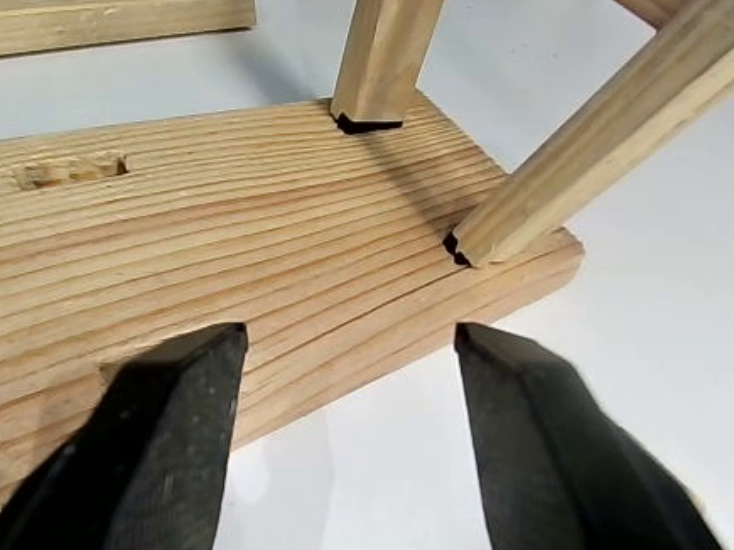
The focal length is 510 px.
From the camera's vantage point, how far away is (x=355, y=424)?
16.9 centimetres

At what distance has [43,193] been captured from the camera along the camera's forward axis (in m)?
0.171

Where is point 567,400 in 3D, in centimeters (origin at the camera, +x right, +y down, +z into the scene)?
(2.8, 1.8, 7.0)

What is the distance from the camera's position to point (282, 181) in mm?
205

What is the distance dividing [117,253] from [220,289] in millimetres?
33

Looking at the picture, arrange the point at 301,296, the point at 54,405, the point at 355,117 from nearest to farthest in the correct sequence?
the point at 54,405 → the point at 301,296 → the point at 355,117

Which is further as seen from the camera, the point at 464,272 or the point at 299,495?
the point at 464,272

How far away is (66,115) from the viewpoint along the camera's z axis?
0.230 meters

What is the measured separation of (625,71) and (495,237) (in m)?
0.065

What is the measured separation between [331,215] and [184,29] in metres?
0.168

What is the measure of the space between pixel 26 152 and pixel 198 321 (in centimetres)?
9.2

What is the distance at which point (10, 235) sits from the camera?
157mm

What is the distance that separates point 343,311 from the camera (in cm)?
17.0

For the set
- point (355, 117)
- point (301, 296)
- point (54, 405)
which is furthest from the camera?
point (355, 117)

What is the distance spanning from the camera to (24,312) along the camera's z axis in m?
0.141

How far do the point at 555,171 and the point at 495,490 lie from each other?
0.376 feet

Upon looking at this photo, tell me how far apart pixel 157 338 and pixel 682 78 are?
6.20 inches

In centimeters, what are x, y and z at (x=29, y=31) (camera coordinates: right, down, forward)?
(-15.7, -11.3, 24.7)

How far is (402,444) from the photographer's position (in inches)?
6.61

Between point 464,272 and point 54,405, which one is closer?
point 54,405

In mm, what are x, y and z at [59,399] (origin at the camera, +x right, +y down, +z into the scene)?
(-77, 31, 128)

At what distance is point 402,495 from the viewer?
0.513 ft
